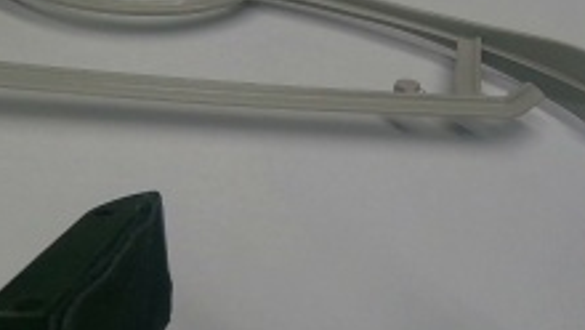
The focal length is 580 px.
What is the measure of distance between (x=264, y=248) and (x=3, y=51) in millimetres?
126

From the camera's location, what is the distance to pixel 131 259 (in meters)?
0.080

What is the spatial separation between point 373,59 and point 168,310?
0.615 ft

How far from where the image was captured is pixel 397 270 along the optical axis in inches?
6.94

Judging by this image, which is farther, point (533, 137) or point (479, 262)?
point (533, 137)

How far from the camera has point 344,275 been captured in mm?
172

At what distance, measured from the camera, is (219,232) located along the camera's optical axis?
176 mm

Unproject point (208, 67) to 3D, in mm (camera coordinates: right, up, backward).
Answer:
(-33, 38, -234)

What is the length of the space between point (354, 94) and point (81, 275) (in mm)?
159

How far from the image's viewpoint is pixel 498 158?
0.729 ft

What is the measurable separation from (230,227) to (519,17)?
8.72 inches

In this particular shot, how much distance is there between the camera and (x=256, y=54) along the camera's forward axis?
9.67 inches

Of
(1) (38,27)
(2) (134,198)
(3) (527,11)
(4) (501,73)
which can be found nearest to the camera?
(2) (134,198)

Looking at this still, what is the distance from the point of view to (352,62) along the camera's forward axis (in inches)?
9.96

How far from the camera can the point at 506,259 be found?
0.608 ft

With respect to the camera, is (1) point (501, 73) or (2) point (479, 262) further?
(1) point (501, 73)

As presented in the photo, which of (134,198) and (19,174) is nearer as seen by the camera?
(134,198)

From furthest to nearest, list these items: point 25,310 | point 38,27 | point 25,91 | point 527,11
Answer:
point 527,11
point 38,27
point 25,91
point 25,310

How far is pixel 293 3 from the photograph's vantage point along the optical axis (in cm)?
27.5

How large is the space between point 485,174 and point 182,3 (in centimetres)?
14.5

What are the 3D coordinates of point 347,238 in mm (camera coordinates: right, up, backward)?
(18, -23, -182)

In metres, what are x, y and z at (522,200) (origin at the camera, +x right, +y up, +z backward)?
(0.085, -0.013, -0.207)

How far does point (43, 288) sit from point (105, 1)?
0.655 feet
